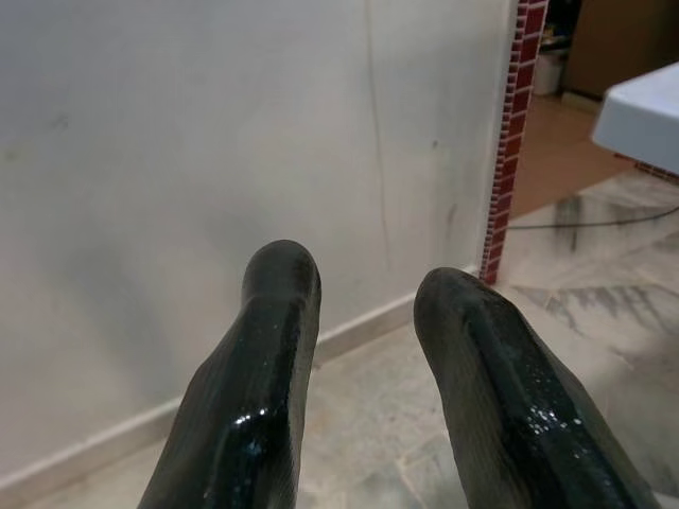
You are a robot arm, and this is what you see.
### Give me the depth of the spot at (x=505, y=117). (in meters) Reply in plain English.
The depth is 0.903 m.

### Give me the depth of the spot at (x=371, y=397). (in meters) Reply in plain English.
The depth is 0.969 m.

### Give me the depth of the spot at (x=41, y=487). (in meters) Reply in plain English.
The depth is 0.852 m.

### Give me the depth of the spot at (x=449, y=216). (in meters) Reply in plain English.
The depth is 1.023 m.

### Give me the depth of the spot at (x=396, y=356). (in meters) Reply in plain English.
The depth is 1.042 m.

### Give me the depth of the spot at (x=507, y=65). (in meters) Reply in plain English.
The depth is 0.851 m.

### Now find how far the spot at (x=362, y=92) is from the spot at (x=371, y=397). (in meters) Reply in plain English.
About 0.642 m, straight-line.

